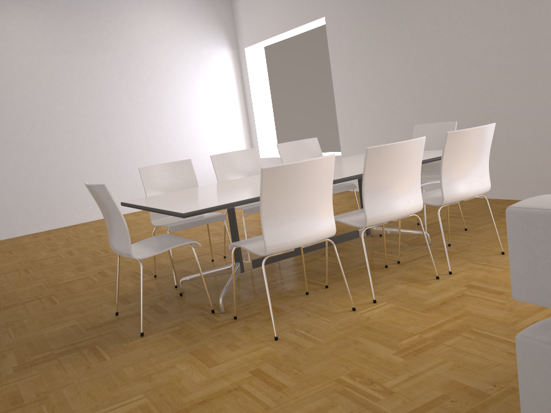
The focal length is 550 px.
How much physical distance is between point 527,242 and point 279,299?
2.33m

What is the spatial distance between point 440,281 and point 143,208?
1.98m

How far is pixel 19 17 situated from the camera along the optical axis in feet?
26.0

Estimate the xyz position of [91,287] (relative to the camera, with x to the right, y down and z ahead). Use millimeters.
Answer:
(-1540, 678, 4567)

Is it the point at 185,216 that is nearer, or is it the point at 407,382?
the point at 407,382

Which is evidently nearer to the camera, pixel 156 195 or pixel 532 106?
pixel 156 195

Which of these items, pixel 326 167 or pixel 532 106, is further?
pixel 532 106

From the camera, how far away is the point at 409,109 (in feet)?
21.9

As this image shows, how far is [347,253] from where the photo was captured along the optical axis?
450 cm

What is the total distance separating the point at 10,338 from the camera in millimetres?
3562

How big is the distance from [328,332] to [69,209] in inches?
257

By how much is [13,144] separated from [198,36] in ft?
11.5

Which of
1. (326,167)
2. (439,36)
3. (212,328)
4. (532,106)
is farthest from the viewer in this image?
(439,36)

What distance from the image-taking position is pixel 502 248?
405cm

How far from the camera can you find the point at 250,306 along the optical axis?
3.55 metres

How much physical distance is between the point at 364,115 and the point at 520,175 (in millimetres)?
2363

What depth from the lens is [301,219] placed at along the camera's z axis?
2.99 meters

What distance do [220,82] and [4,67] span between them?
346cm

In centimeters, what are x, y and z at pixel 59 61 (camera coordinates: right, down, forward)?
(-327, -219, 824)

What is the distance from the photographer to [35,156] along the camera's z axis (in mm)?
8137

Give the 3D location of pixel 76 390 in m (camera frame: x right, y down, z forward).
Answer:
(-0.97, 0.90, 2.66)

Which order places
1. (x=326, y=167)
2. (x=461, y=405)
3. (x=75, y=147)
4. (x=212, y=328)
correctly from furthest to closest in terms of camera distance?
(x=75, y=147) > (x=212, y=328) > (x=326, y=167) > (x=461, y=405)

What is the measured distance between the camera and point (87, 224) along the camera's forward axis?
8356 millimetres
